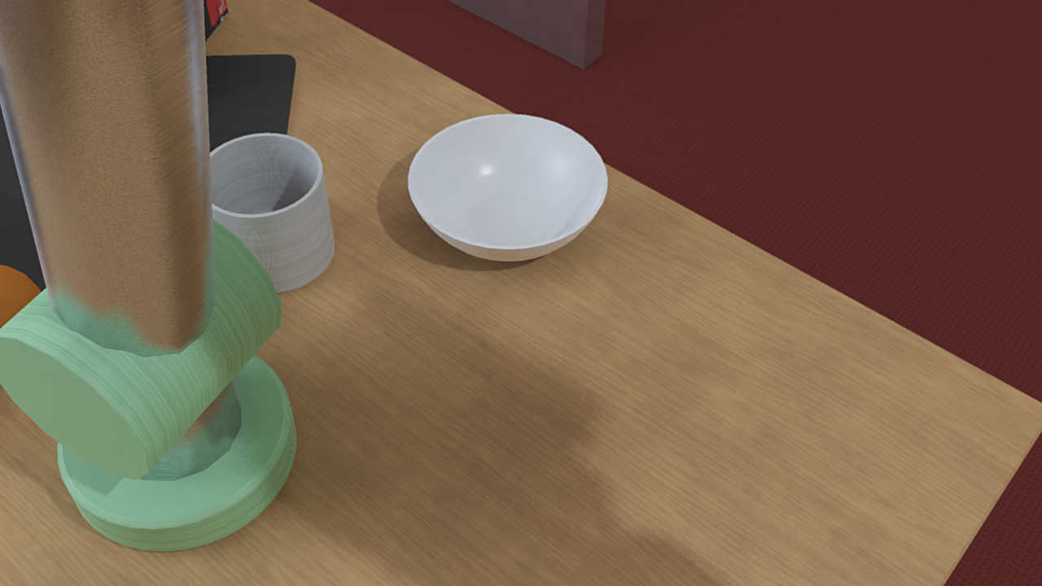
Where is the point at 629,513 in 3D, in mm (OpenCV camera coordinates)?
(69, 139, 697)

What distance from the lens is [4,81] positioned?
1.421ft

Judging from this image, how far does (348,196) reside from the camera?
2.909ft

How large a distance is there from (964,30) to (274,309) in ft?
6.87

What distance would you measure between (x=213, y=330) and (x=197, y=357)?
0.02m

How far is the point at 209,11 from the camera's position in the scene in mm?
1012

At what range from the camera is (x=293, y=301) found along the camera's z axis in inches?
31.94

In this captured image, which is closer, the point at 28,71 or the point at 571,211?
the point at 28,71

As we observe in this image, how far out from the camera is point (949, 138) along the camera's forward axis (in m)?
2.11

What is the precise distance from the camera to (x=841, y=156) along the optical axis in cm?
206.7

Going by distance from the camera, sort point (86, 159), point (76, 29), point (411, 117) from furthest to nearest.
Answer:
point (411, 117)
point (86, 159)
point (76, 29)

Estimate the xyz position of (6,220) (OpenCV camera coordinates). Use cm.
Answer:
(-40.0, -5.6, 85.9)

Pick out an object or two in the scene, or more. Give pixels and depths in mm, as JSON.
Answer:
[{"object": "mug", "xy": [270, 187], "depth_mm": 849}]

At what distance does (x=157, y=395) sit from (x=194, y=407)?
0.03 m

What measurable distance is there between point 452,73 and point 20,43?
184.8 cm

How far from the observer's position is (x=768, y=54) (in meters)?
2.28

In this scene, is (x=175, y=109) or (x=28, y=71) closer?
(x=28, y=71)

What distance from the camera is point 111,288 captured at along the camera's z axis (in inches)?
20.60
